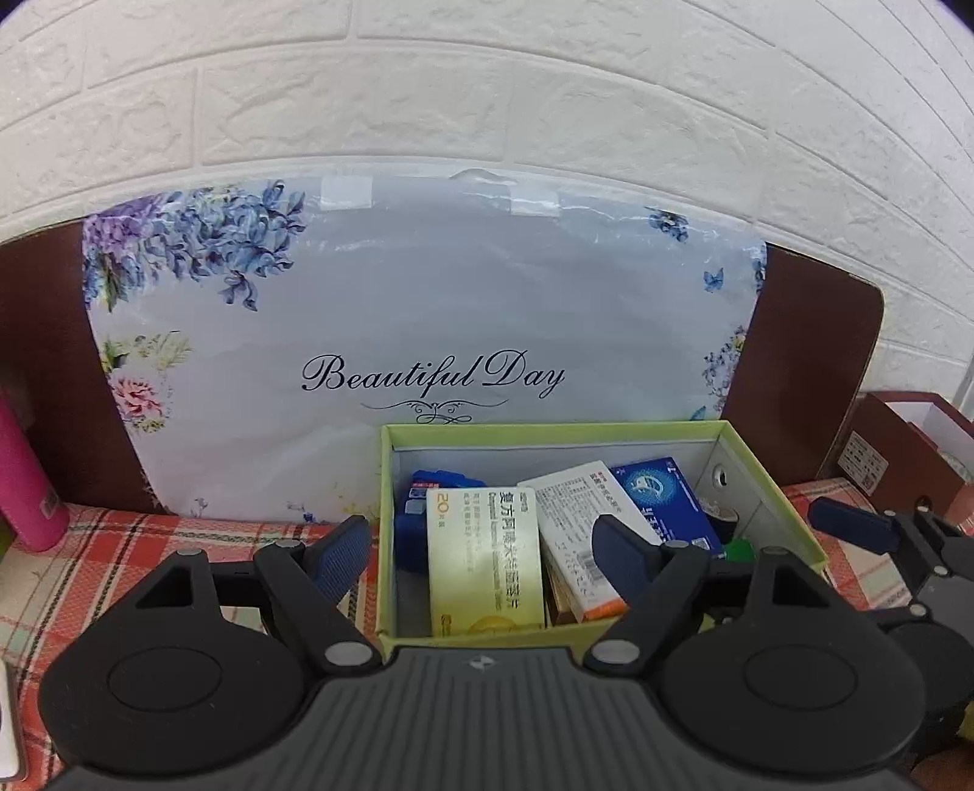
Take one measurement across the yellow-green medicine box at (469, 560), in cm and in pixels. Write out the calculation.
Actual size ≈ 6.5 cm
Opposite edges: (429, 563), (539, 557)
Apparent size = √((539 - 429)² + (563 - 557)²) = 110 px
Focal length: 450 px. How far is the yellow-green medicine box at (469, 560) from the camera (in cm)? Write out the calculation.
Depth = focal length · actual size / apparent size = 450 · 6.5 / 110 = 26.6 cm
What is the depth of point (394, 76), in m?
0.208
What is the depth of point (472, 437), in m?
0.319
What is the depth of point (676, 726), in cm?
4.4
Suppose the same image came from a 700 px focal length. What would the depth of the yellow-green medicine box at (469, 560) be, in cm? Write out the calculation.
Depth = focal length · actual size / apparent size = 700 · 6.5 / 110 = 41.4 cm
